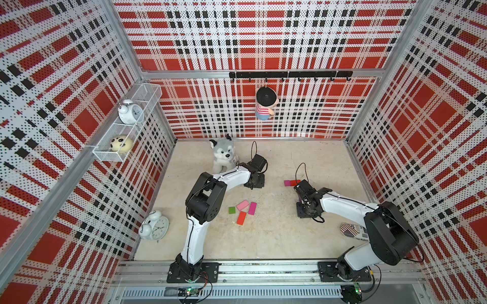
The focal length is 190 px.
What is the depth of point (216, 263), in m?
0.776
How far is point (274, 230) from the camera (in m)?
0.863
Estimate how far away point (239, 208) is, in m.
0.929
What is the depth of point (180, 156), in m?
1.152
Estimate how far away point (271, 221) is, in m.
0.889
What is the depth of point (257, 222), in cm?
88.8
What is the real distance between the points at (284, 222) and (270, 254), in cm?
15.5
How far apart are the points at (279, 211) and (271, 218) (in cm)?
5.5
